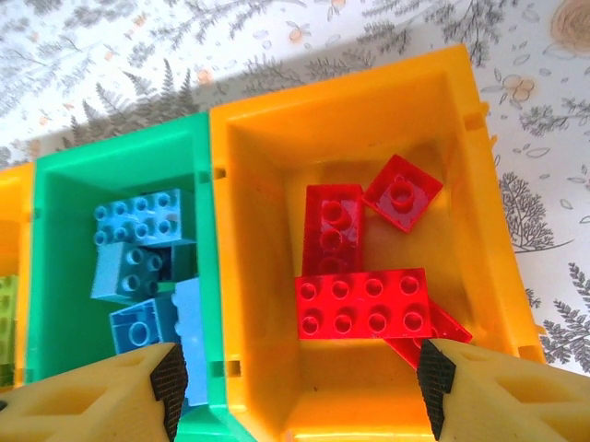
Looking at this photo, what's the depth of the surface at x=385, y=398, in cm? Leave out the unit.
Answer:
19.4
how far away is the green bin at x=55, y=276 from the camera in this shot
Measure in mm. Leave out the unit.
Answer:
207
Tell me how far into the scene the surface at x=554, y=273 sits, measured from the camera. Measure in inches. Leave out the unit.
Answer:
7.5
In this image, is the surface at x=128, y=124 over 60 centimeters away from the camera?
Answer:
No.
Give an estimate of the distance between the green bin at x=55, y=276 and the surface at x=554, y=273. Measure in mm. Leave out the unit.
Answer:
278
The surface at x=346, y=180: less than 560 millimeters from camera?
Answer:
Yes.
